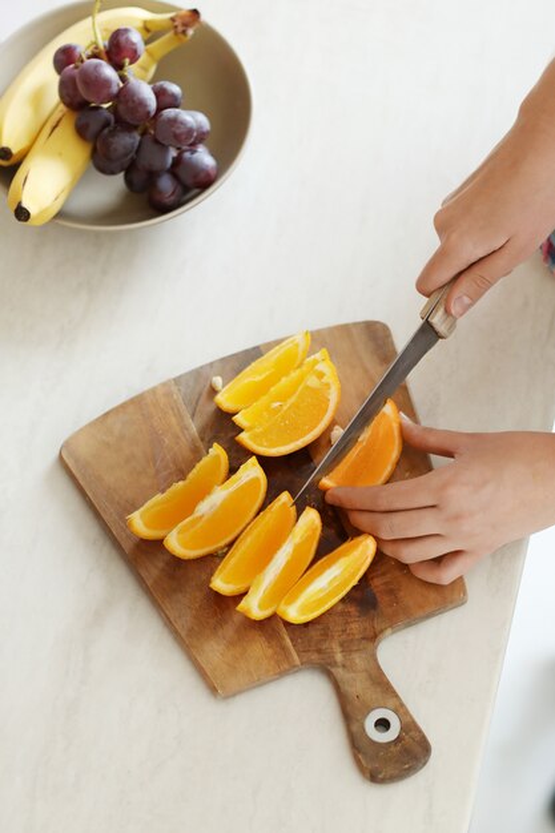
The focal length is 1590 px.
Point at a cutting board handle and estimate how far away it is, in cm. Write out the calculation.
Position in the image: (377, 719)
Edge pixels: (345, 652), (403, 777)
Size in pixels = sqrt((403 - 345)^2 + (777 - 652)^2) = 138 px
Real size ≈ 7.8 cm
Depth = focal length * real size / size in pixels = 1590 * 7.8 / 138 = 89.9 cm
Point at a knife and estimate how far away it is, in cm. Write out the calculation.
Position in the image: (390, 382)
Edge pixels: (297, 502), (454, 278)
Size in pixels = sqrt((454 - 297)^2 + (502 - 278)^2) = 274 px
Real size ≈ 15.8 cm
Depth = focal length * real size / size in pixels = 1590 * 15.8 / 274 = 91.7 cm
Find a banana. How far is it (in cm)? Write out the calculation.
Position in the image: (69, 148)
Edge pixels: (13, 212), (189, 12)
Size in pixels = sqrt((189 - 13)^2 + (212 - 12)^2) = 266 px
Real size ≈ 16.3 cm
Depth = focal length * real size / size in pixels = 1590 * 16.3 / 266 = 97.4 cm
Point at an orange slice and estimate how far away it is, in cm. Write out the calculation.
Position in the image: (284, 567)
Edge pixels: (249, 618), (318, 514)
Size in pixels = sqrt((318 - 249)^2 + (618 - 514)^2) = 125 px
Real size ≈ 7.2 cm
Depth = focal length * real size / size in pixels = 1590 * 7.2 / 125 = 91.6 cm
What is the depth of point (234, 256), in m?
1.030
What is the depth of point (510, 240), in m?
0.925
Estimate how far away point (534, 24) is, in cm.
112.5
